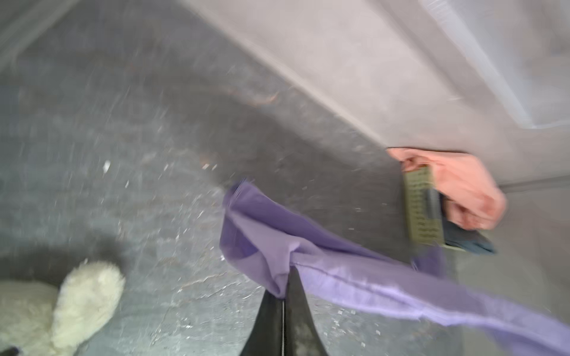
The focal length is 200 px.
Who's farther from the camera here, the green basket near (420, 206) or the point at (175, 169)?
green basket near (420, 206)
Say which is nearer to the lens: the point at (234, 126) or the point at (59, 153).
point at (59, 153)
depth from camera for the point at (202, 45)
Use cm.
39.5
Tell me how far into the scene the point at (225, 35) sits, measured from the camera. Use cm.
42.6
Guess how far the point at (275, 143) is from the lens. Use cm.
42.2
How far are the green basket near (420, 206) and the point at (275, 143) from each other, in cm?
45.0
Camera distance of the point at (491, 271), in cm?
63.2
